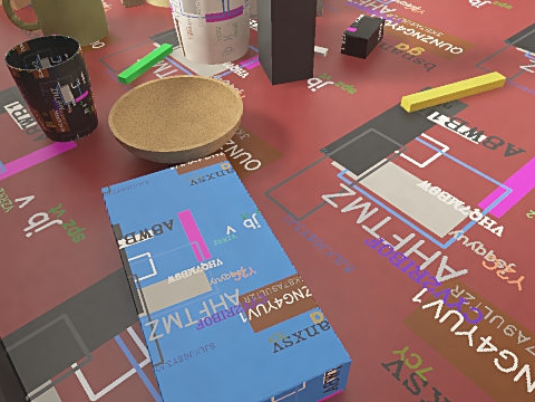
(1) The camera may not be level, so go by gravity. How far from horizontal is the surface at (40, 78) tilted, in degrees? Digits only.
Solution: 89
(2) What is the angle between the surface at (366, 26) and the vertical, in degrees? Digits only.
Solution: 90
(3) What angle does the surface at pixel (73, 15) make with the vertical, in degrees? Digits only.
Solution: 1
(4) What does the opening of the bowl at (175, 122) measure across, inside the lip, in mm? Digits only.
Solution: 118
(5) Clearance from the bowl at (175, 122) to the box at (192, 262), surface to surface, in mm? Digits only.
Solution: 17
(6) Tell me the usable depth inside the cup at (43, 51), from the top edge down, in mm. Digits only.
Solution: 77
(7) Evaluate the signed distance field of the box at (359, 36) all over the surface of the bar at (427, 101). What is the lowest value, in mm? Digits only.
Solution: 102
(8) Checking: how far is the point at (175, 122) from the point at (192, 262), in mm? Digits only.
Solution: 220
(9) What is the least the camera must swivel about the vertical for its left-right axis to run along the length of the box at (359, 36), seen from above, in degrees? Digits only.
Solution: 60
